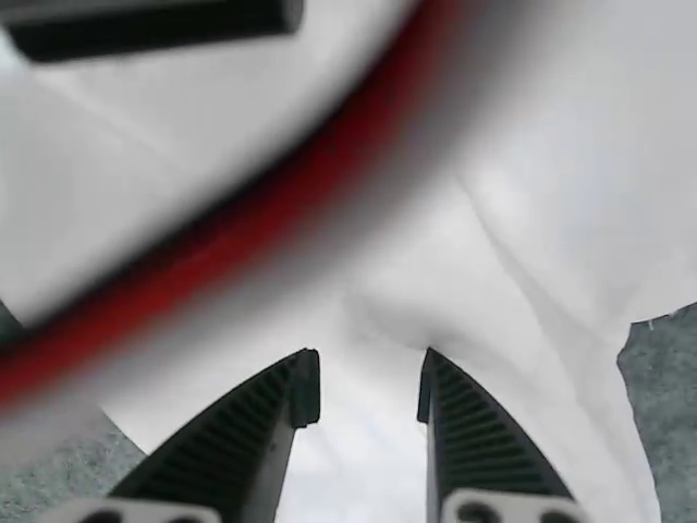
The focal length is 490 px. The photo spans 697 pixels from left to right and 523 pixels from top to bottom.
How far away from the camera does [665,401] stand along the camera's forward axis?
6.58 inches

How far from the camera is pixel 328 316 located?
15.7 centimetres

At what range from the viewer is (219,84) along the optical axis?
0.12 meters

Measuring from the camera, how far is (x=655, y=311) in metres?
0.15

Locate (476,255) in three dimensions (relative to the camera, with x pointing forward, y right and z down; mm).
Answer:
(143, 39, 0)

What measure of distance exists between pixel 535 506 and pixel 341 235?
3.50 inches

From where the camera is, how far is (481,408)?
10.0cm

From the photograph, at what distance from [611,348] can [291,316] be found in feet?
0.33

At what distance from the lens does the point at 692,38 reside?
110 millimetres

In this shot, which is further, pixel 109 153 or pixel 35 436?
pixel 35 436

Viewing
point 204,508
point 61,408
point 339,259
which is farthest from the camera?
point 61,408

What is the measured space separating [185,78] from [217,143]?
1.7 centimetres

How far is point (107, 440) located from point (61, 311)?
0.06 metres

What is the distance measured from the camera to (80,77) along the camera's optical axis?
123 millimetres

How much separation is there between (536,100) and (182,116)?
8.8 cm

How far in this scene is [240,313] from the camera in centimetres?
15.9

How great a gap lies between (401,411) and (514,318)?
0.05 meters

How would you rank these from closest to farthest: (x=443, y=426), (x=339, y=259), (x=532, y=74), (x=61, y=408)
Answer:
(x=443, y=426) → (x=532, y=74) → (x=339, y=259) → (x=61, y=408)

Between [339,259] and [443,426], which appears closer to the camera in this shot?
[443,426]

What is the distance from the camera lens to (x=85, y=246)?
14.9cm

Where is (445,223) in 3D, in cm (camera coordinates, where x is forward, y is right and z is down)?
(13.9, 2.9, -0.9)

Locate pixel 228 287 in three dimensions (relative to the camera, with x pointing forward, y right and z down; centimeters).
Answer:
(15.5, -3.6, 1.0)

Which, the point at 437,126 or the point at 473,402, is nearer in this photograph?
the point at 473,402
